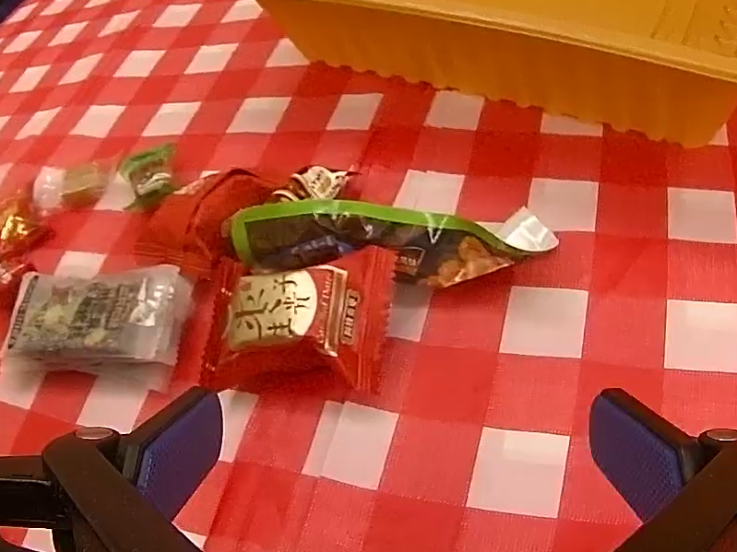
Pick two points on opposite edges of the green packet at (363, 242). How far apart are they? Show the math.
Real size ≈ 10.9 cm
Edges: (230, 236), (548, 251)
Size in the image = sqrt((548 - 230)^2 + (251 - 236)^2) = 318 px
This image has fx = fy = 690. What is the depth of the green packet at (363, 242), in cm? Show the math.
Depth = focal length * real size / size in the image = 690 * 10.9 / 318 = 23.7 cm
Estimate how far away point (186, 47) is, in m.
0.414
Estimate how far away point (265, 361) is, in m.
0.224
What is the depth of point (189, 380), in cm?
24.7
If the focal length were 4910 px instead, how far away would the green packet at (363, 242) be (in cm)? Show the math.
Depth = focal length * real size / size in the image = 4910 * 10.9 / 318 = 168.3 cm
